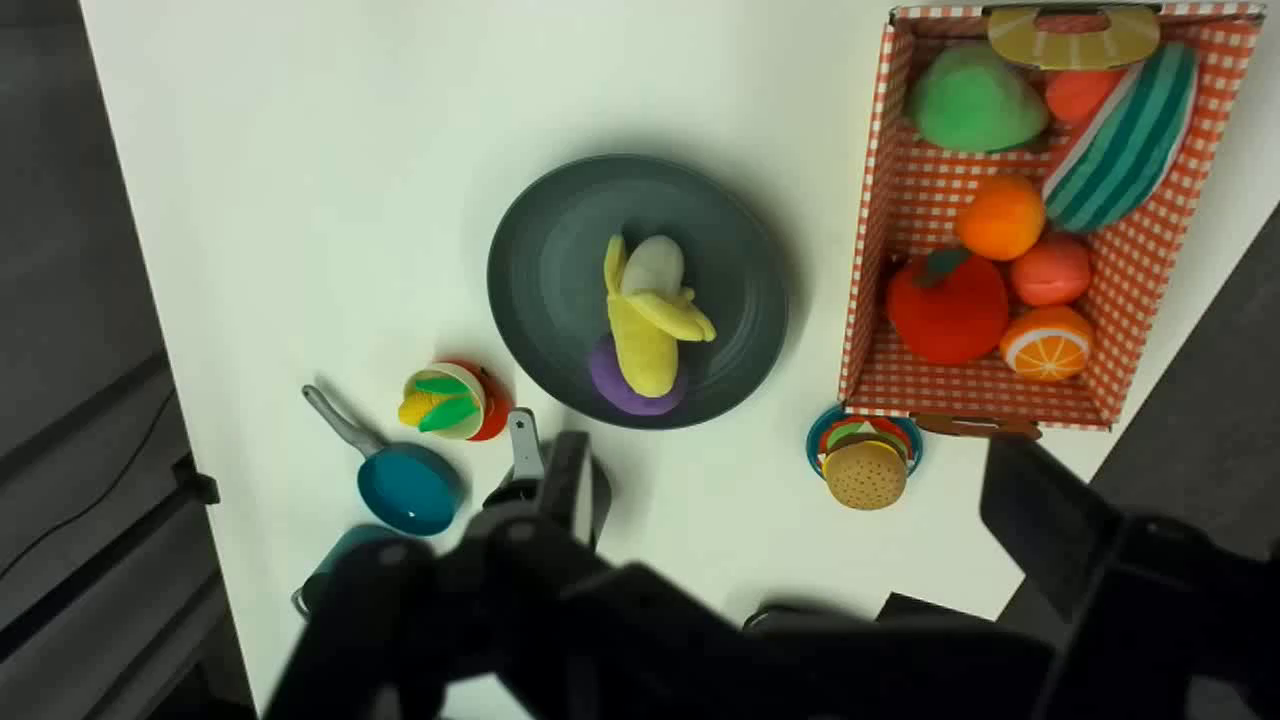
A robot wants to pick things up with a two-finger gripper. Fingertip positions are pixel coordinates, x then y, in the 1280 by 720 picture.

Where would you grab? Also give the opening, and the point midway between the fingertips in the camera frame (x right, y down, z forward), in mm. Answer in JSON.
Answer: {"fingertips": [[606, 330], [716, 311]], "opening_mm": 90, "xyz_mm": [13, -31, 569]}

